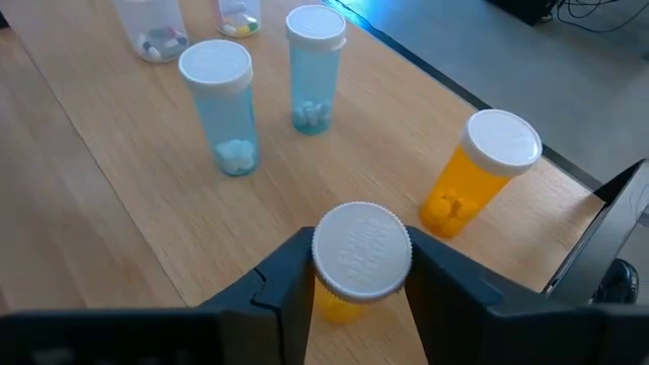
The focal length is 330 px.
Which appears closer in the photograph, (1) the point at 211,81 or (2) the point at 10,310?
(1) the point at 211,81

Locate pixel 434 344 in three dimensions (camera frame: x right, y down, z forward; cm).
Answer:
(2.5, 3.9, 7.9)

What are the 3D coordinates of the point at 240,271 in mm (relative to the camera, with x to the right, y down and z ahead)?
(-39, 38, 142)

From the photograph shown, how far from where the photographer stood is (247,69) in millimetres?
121

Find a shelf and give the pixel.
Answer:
(121,212)

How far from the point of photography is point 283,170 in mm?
173

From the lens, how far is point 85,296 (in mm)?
263

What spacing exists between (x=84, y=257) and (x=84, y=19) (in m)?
0.190

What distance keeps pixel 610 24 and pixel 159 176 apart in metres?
2.998

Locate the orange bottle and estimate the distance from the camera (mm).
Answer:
[357, 261], 83 mm

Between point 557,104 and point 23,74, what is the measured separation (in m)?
2.052

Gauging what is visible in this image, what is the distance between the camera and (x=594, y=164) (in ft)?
4.898

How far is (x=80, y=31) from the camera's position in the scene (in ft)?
0.718

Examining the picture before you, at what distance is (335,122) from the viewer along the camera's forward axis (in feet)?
0.642

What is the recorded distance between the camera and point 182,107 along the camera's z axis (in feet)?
0.626

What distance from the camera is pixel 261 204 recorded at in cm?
16.1

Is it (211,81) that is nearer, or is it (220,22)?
(211,81)

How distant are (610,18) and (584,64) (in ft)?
2.082

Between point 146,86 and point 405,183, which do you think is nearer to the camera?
point 405,183
